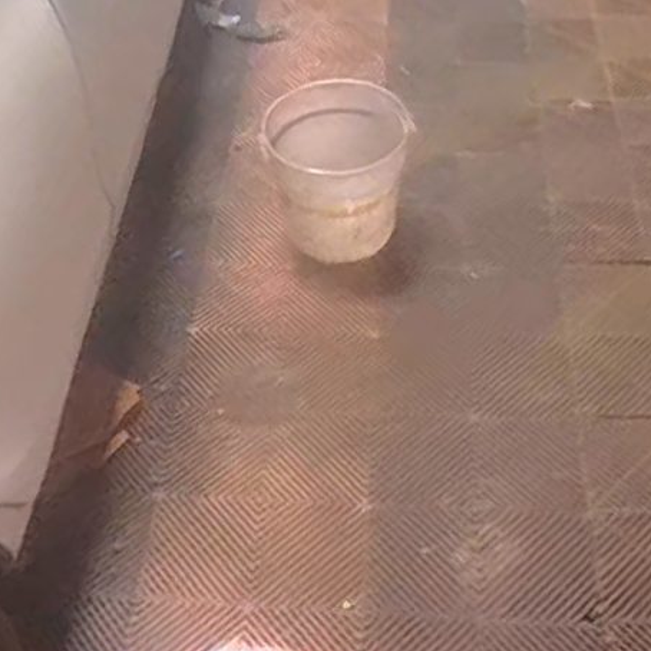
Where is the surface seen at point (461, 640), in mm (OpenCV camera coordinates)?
(231, 537, 1453)

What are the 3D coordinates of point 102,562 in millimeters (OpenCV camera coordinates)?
(-413, 440, 1556)

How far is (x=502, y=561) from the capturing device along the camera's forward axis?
1.522 meters

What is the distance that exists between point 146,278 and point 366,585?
0.874 metres

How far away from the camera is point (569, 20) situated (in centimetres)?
253.7

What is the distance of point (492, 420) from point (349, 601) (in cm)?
45.2

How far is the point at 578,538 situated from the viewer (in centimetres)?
153.1

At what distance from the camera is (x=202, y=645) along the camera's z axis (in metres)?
1.456

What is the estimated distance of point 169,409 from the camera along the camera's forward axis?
176.4cm

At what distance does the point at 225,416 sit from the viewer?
5.758ft

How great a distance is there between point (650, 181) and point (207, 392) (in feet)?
3.919

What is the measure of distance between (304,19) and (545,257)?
113.9 centimetres

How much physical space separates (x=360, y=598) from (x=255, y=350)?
58.5cm

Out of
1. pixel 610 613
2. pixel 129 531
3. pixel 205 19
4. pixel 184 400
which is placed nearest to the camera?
pixel 610 613

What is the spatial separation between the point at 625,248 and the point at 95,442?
1251 millimetres

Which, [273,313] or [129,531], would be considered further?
[273,313]

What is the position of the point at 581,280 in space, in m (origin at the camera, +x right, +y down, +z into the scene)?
(0.566, -0.100, 1.898)

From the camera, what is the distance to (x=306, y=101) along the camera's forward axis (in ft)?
6.348

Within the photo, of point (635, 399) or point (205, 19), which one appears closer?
point (635, 399)

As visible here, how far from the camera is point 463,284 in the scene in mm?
1877

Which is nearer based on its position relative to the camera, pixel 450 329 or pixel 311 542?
pixel 311 542

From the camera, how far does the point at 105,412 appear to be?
1735mm

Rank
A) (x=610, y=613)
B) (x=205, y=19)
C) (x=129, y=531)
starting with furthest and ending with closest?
(x=205, y=19), (x=129, y=531), (x=610, y=613)
